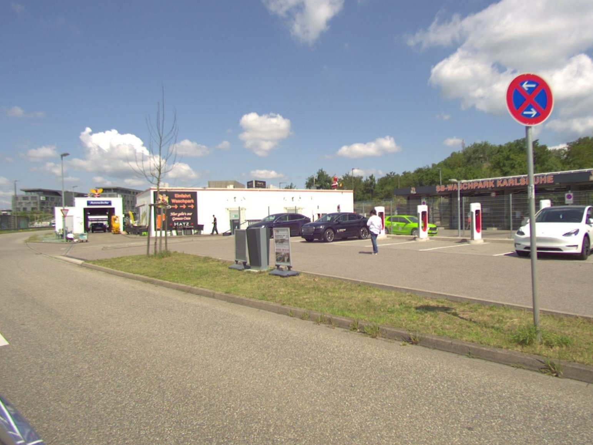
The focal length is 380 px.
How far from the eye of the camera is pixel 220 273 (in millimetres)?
10635

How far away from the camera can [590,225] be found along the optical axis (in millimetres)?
11736

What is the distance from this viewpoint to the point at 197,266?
12834 mm

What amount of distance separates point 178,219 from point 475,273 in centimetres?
3146

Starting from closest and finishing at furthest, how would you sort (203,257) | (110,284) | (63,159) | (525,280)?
1. (525,280)
2. (110,284)
3. (203,257)
4. (63,159)

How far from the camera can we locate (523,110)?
4.20 meters

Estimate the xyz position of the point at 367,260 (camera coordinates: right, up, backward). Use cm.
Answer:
(247, -127, -1321)

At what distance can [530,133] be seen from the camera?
4239 millimetres

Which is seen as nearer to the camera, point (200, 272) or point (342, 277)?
point (342, 277)

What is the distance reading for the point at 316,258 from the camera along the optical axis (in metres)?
14.4

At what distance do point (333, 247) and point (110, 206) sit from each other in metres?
41.8

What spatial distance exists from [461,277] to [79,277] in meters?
11.1

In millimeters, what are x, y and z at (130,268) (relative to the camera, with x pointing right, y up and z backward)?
(-5438, -1464, -12821)

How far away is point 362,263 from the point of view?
12.4m

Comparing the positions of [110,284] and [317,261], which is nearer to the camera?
[110,284]

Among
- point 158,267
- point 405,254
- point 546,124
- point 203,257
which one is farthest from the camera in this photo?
point 203,257

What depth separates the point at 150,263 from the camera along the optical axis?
1376 centimetres

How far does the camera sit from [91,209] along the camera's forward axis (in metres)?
50.4

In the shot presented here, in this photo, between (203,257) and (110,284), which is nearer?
(110,284)

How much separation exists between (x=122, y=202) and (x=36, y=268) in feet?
129

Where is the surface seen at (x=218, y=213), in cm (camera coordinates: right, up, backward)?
(-778, 92, -3873)

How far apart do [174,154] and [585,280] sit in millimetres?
12436

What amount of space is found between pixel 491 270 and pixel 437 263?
1871mm
